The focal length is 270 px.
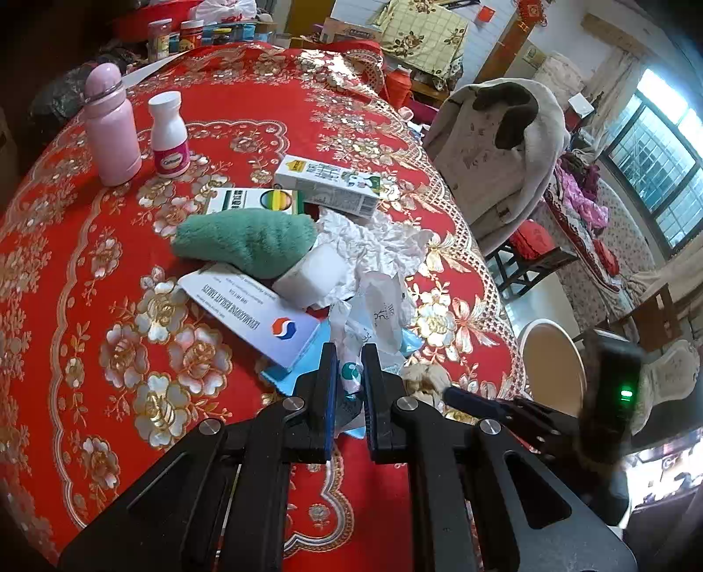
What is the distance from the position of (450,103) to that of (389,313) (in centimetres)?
107.3

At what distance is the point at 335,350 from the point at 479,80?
358.5 centimetres

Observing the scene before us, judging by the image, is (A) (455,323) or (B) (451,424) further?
(A) (455,323)

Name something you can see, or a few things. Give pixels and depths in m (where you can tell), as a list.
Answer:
- glossy red tablecloth (264, 114): 0.398 m
- satiny pink bottle (112, 132)

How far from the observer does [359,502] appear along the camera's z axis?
16.9cm

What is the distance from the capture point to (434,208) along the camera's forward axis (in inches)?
14.98

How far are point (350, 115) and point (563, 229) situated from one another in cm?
226.5

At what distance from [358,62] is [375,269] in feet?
2.122

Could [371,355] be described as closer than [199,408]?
Yes

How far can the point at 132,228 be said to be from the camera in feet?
0.739

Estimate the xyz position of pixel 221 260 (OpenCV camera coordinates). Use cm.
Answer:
(-10.8, -2.3, 21.3)

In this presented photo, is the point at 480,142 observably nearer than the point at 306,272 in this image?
No

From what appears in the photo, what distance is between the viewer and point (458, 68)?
1972mm

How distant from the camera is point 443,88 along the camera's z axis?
88.11 inches

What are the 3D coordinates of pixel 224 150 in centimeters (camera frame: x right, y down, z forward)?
(-17.6, -19.6, 32.4)

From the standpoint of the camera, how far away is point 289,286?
0.206 m

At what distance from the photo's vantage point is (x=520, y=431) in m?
0.157

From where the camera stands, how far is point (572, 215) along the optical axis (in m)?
1.730
